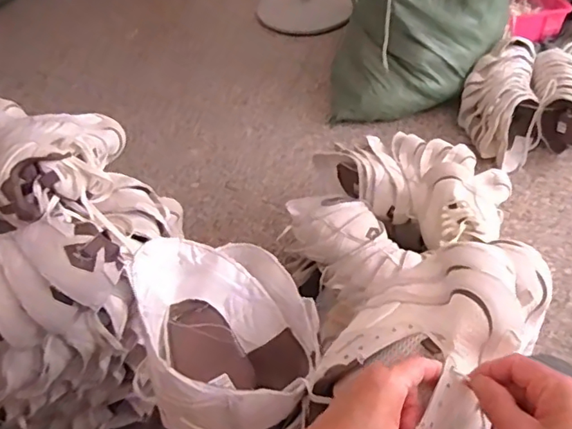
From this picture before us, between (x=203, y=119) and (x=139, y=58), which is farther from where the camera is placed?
(x=139, y=58)

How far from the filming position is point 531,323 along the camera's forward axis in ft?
1.68

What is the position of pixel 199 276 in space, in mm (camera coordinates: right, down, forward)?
(-82, 60, 506)

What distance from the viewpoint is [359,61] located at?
4.511 feet

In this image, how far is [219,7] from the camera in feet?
6.26

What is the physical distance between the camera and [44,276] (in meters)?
0.59

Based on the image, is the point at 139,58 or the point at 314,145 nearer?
the point at 314,145

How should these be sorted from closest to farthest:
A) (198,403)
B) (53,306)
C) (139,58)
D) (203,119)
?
(198,403)
(53,306)
(203,119)
(139,58)

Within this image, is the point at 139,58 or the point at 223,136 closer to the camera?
the point at 223,136

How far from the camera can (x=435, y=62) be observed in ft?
4.36

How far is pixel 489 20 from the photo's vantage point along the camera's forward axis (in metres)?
1.28

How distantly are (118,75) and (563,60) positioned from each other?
133.7 cm

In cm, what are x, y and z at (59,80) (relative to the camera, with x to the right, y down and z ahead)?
(-69.9, -42.1, 165.5)

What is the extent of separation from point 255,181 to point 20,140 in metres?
0.72

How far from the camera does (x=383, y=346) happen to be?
40.6cm

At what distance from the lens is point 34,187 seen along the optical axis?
0.64 m

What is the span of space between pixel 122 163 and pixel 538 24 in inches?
52.79

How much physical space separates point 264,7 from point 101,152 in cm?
135.1

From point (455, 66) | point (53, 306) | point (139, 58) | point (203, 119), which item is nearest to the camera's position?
point (53, 306)

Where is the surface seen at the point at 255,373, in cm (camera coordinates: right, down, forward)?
(-2.8, 15.2, 49.5)

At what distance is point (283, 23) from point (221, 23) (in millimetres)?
224

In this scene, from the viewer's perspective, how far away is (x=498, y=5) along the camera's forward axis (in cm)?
128.4

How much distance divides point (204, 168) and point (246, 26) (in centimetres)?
73.7
